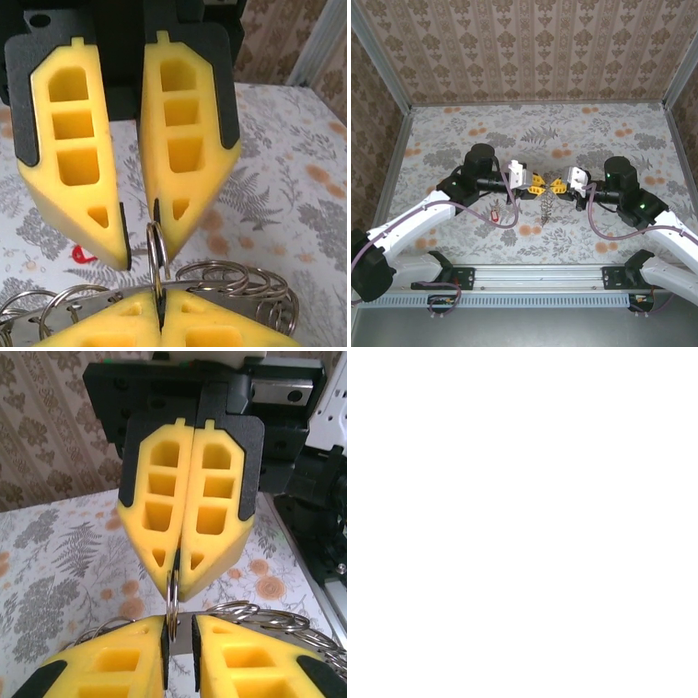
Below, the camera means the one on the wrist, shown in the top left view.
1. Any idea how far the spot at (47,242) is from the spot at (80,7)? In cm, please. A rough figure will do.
Around 33 cm.
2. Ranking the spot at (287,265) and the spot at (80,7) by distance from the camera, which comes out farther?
The spot at (287,265).
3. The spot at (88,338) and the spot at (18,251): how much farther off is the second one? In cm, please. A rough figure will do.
Around 31 cm.
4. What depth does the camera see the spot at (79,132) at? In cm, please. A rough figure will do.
Around 11 cm.
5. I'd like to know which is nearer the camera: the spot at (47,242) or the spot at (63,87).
The spot at (63,87).
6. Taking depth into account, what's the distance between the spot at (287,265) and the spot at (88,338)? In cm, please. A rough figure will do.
Around 42 cm.
